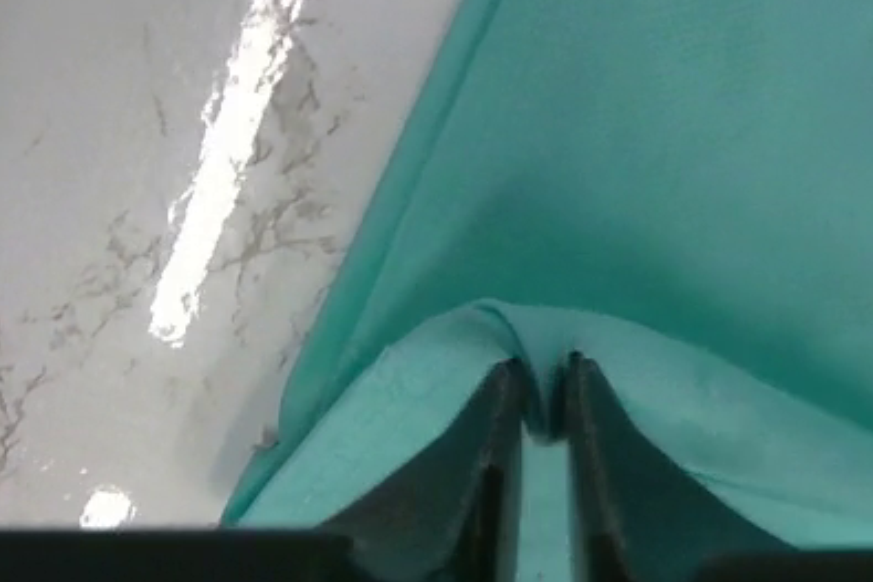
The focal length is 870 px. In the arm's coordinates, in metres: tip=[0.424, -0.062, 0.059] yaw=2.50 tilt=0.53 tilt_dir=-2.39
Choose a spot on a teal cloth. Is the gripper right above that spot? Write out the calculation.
Teal cloth: pixel (832, 113)
Going straight down, the gripper lands at: (522, 287)
Error right in the image ≈ 0.065 m
Error up in the image ≈ 0.037 m
Image right, in the arm's axes = (cos(yaw), sin(yaw)) = (cos(2.50), sin(2.50)) = (-0.801, 0.598)
Image up, in the arm's axes = (-sin(yaw), cos(yaw)) = (-0.598, -0.801)
Move = error right × image right + error up × image up = 0.065 × (-0.801, 0.598) + 0.037 × (-0.598, -0.801) = (-0.074, 0.009) m
Target = tip + move = (0.424, -0.062) + (-0.074, 0.009) = (0.350, -0.053) m
Distance to move = √((-0.074)² + 0.009²) = 0.075 m
Lined up (within 0.02 m)? 0.075 ≥ 0.02, so no
